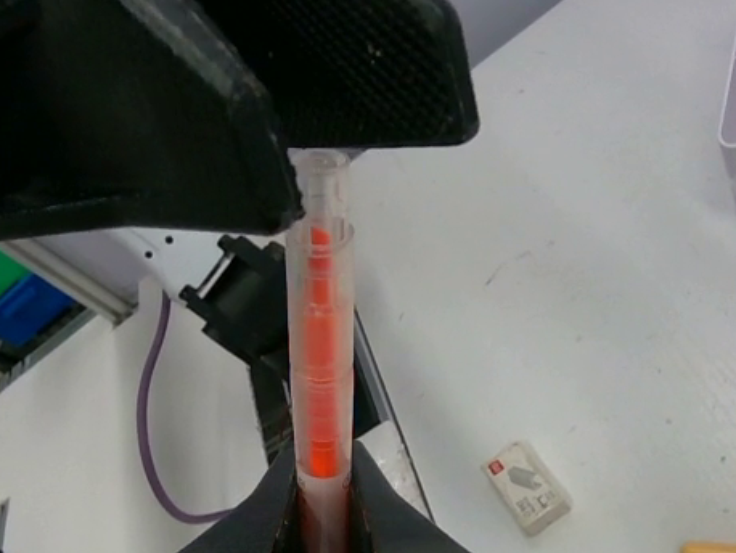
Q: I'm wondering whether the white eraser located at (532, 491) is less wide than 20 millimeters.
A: no
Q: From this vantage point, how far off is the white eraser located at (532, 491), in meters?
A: Approximately 0.393 meters.
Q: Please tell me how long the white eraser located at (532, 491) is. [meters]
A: close to 0.055 meters
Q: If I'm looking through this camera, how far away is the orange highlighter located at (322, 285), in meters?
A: The depth is 0.085 meters.
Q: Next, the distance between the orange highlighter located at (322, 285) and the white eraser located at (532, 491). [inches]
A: I get 13.6 inches.
